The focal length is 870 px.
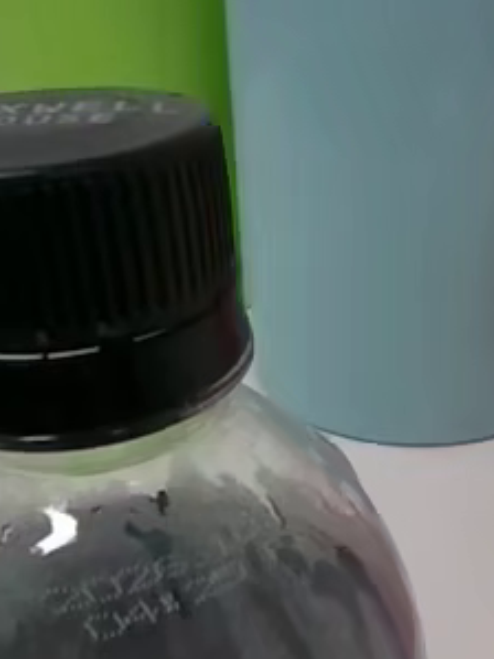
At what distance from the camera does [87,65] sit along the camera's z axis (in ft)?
1.38

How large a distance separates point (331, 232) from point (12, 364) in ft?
0.89

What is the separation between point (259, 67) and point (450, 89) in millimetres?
72

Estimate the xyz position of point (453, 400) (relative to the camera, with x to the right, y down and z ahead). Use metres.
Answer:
(0.084, 0.029, 0.353)

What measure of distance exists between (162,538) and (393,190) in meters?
0.26

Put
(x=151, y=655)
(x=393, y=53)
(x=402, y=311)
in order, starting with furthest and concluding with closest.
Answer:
(x=402, y=311), (x=393, y=53), (x=151, y=655)

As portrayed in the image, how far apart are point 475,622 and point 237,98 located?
8.48 inches

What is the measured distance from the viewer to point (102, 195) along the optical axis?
6.8 cm

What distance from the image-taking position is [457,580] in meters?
0.28

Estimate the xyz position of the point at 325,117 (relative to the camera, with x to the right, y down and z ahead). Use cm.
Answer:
(2.8, -7.3, 31.7)

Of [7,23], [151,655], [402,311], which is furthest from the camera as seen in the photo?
[7,23]

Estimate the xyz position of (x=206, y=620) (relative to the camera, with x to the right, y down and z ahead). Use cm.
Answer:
(-0.4, 2.7, 7.9)

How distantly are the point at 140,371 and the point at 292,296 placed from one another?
0.942 feet

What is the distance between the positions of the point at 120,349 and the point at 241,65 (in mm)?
286

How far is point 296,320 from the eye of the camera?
0.36 m

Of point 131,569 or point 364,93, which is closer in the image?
point 131,569

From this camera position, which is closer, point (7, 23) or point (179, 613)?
point (179, 613)

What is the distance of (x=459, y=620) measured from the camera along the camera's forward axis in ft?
0.88

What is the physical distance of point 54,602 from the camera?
0.08 metres

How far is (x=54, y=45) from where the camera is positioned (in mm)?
420

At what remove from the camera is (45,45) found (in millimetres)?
421

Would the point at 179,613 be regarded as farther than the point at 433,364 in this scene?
No

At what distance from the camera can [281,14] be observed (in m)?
0.31
